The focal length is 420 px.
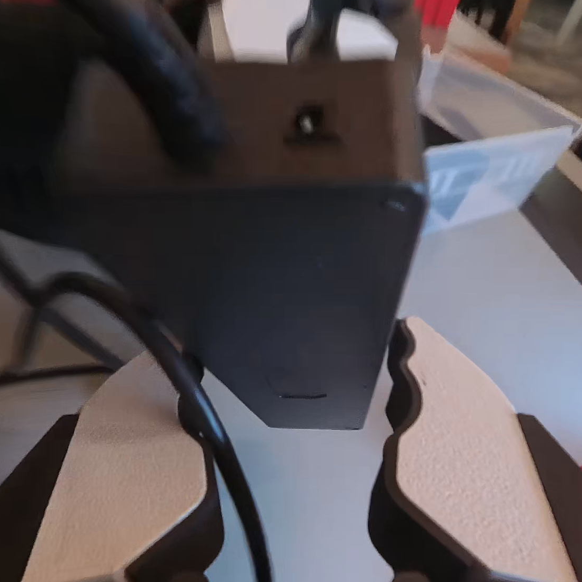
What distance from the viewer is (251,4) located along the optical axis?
0.464 ft

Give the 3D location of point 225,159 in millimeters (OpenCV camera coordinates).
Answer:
(-8, -16, 57)

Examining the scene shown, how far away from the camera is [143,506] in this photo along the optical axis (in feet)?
0.218

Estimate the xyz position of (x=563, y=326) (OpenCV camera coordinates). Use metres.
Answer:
(0.248, 0.035, 0.378)

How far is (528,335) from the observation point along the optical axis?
360 mm

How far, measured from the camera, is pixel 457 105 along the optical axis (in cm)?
57.9

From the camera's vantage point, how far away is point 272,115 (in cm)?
5.9

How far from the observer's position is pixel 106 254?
0.067m

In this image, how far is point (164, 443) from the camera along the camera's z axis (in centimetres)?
8.0

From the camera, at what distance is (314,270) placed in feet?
0.233

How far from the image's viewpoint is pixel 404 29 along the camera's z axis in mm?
182

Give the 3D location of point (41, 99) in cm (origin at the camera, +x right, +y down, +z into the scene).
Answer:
(-14.6, -10.8, 27.3)
